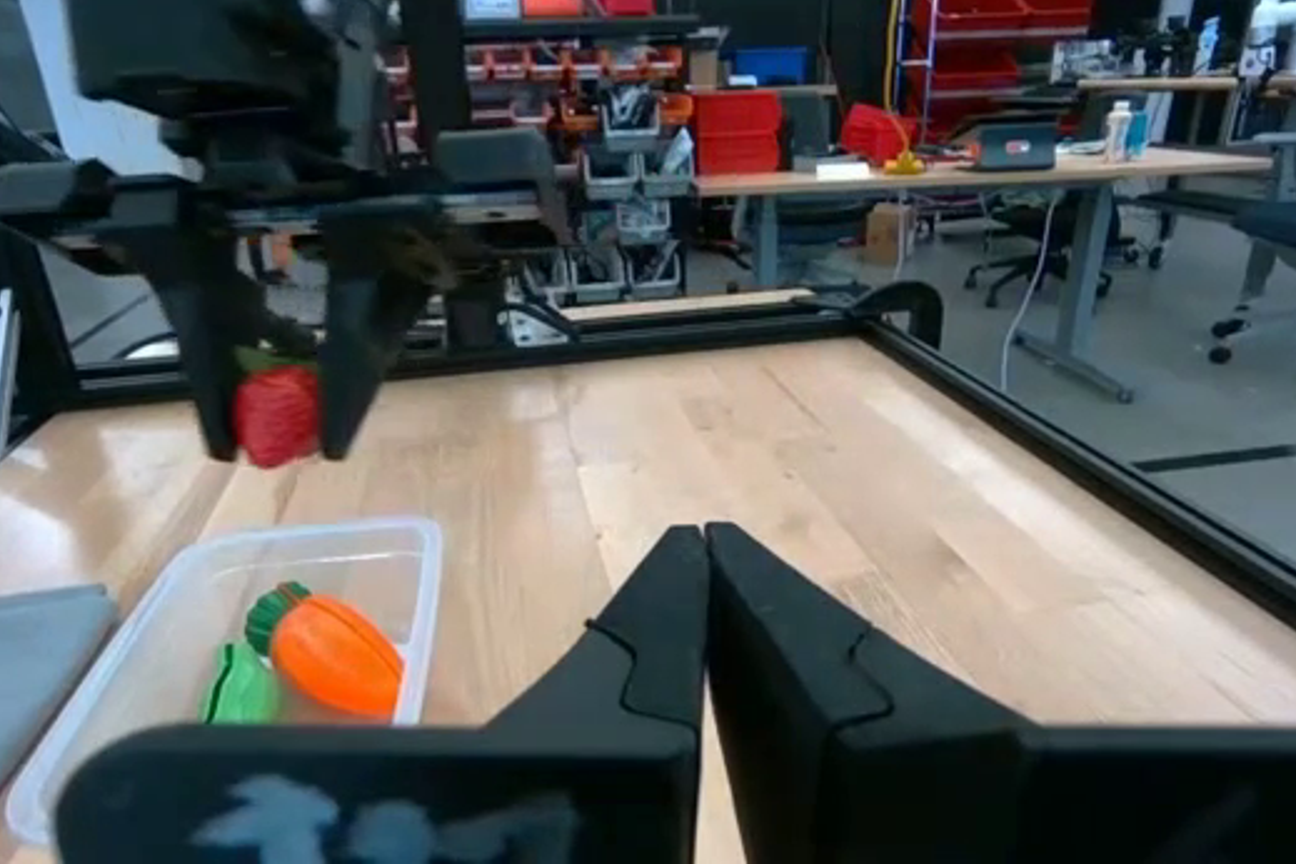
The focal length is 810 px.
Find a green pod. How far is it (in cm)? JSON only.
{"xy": [243, 697], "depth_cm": 31.8}
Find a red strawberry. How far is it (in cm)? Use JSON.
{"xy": [275, 400], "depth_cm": 25.6}
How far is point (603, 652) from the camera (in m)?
0.068
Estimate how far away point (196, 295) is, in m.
0.262
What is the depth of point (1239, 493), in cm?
229.9
